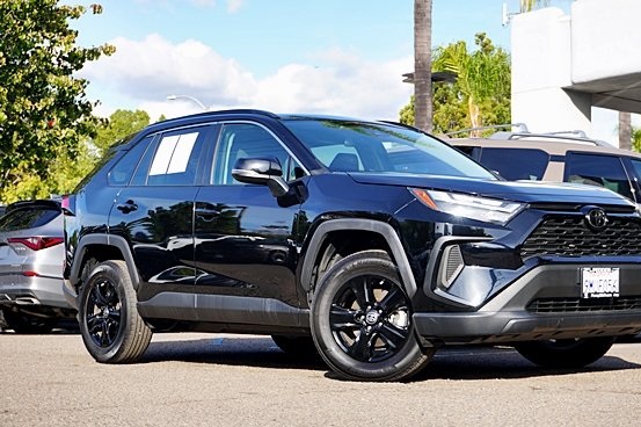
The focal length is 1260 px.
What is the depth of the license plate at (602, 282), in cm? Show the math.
Edge pixels: (581, 282), (619, 282)
True span: about 20.5 cm
Span in pixels = 619 - 581 = 38 px
Distance from the camera = focal length * true span / span in pixels = 1260 * 20.5 / 38 = 679.7 cm
